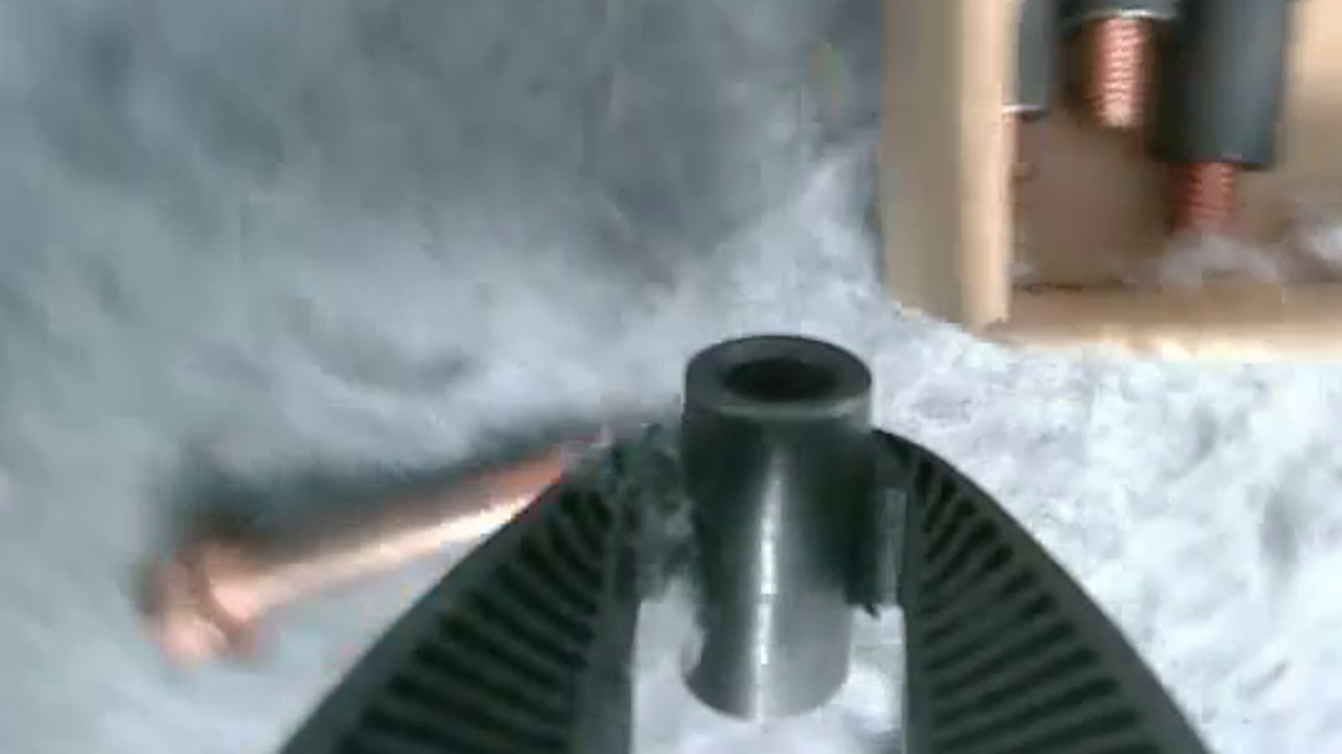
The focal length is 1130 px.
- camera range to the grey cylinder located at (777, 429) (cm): 10.6
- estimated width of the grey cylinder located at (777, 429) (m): 0.017
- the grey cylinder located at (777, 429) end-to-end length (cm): 3.9
